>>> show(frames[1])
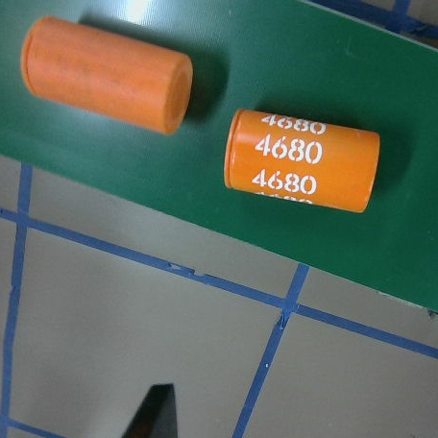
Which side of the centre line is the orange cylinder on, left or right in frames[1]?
Left

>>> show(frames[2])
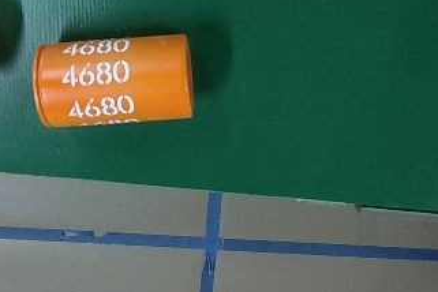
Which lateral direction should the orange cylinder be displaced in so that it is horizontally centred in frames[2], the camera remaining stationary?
Right

